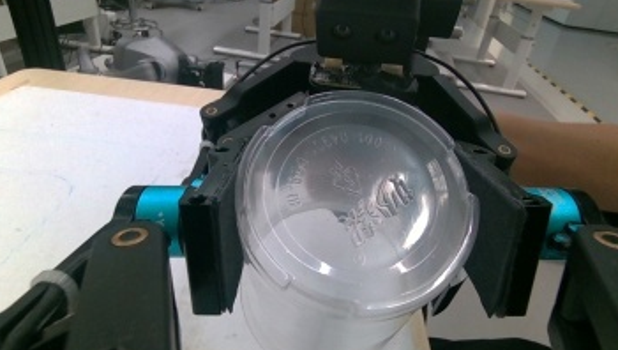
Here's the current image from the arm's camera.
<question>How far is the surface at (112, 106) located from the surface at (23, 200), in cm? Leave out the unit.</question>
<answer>20.2</answer>
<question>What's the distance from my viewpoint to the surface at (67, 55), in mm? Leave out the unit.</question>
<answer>2197</answer>
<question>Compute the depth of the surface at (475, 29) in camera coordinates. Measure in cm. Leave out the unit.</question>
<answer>356.7</answer>
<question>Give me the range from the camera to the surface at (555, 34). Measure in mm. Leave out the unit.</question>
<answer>4526</answer>
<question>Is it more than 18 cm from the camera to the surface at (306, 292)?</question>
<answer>no</answer>
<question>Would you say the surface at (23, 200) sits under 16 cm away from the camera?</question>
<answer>no</answer>
